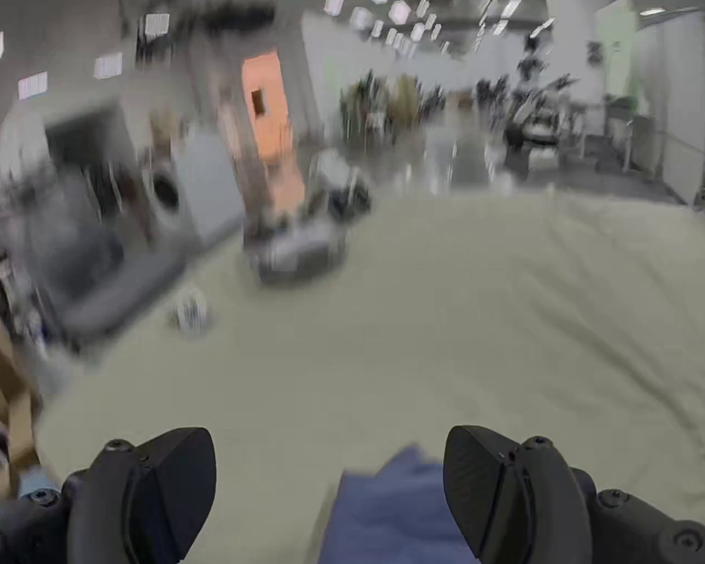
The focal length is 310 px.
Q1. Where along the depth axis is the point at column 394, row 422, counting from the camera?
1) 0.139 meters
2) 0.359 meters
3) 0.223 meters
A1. 2) 0.359 meters

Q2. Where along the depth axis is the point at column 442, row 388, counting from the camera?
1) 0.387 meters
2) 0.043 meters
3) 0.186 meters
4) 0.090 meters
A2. 1) 0.387 meters

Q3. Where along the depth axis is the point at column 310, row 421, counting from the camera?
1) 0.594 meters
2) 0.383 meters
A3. 2) 0.383 meters

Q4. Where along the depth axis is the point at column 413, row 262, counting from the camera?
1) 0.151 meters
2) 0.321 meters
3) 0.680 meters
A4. 3) 0.680 meters

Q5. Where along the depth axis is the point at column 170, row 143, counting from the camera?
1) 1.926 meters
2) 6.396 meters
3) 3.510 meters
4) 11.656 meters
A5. 1) 1.926 meters

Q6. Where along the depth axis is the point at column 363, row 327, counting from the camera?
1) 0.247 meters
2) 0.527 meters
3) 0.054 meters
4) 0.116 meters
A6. 2) 0.527 meters

